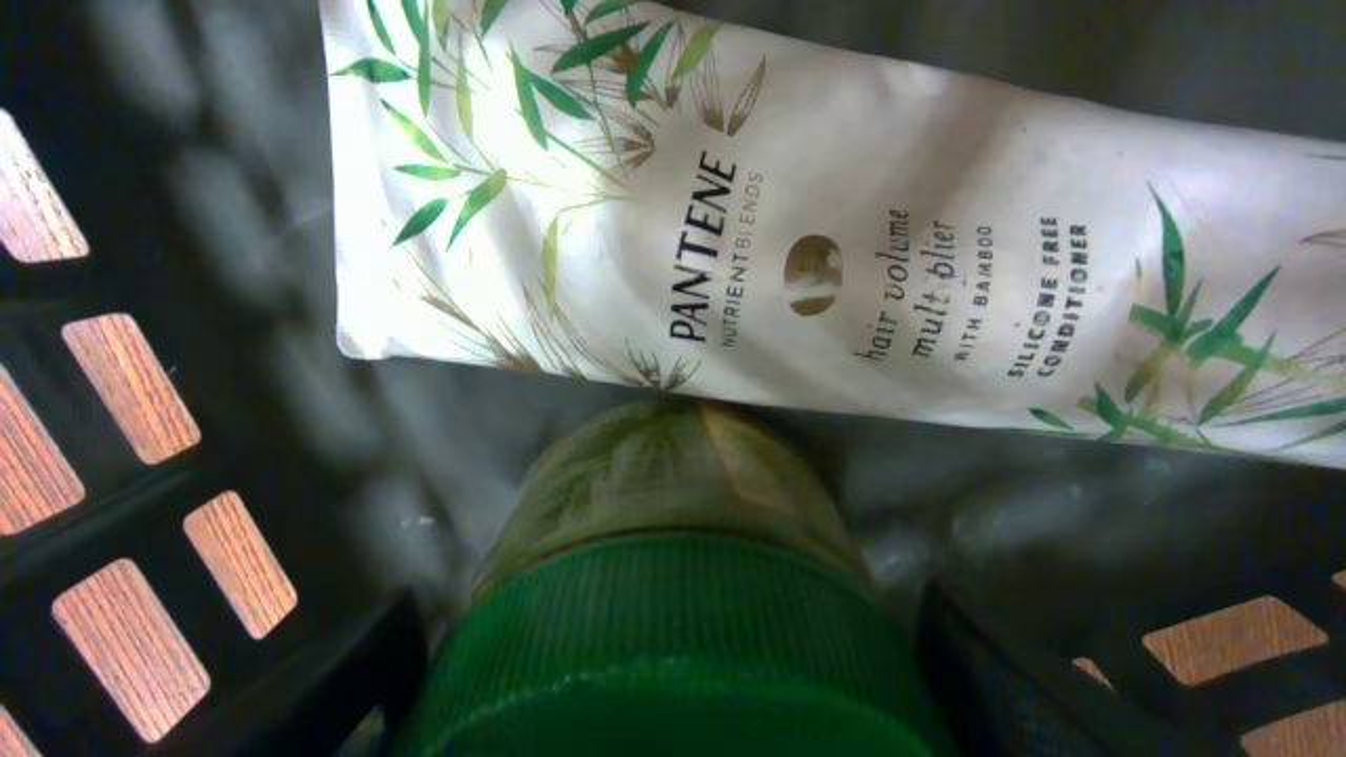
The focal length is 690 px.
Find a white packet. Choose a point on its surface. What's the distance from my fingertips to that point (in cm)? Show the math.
Where the fingertips would meet: at (667, 621), depth ≈ 9.5 cm
White packet: at (707, 209), depth ≈ 10.0 cm
Forward = object depth - fingertip depth = 10.0 - 9.5 = 0.5 cm
Right of the fingertips ≈ 0.6 cm
Down from the fingertips ≈ -5.9 cm
Distance = sqrt(forward^2 + right^2 + down^2) = sqrt(0.5^2 + 0.6^2 + (-5.9)^2) = 6.0 cm
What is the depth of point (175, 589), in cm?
10.9
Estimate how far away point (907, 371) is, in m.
0.102
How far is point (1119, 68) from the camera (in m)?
0.125
